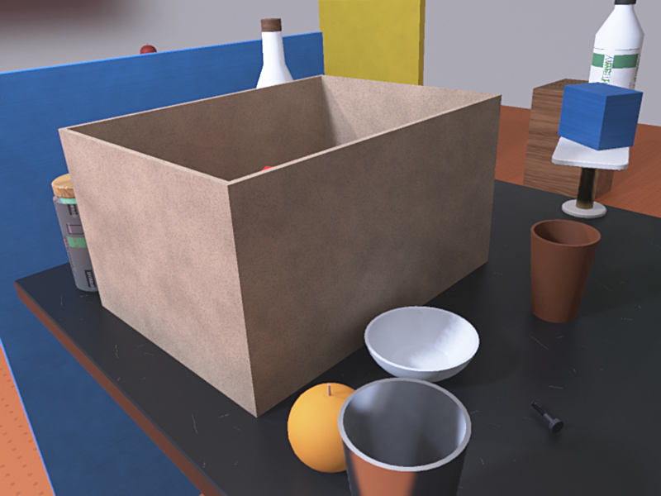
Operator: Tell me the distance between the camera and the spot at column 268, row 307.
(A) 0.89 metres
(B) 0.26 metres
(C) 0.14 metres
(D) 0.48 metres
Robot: D
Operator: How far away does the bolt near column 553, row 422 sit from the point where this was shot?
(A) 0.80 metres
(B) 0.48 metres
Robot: B
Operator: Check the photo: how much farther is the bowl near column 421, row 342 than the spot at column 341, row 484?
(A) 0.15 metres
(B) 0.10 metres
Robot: A
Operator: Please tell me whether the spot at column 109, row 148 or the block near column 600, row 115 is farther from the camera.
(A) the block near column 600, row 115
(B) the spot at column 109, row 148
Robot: A
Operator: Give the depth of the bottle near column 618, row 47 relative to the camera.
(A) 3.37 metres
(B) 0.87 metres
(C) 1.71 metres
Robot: B
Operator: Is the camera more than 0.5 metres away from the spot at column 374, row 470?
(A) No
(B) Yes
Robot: A
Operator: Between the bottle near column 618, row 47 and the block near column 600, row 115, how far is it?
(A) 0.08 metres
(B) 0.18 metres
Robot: B
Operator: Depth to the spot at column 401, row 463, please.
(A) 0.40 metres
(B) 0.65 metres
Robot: A
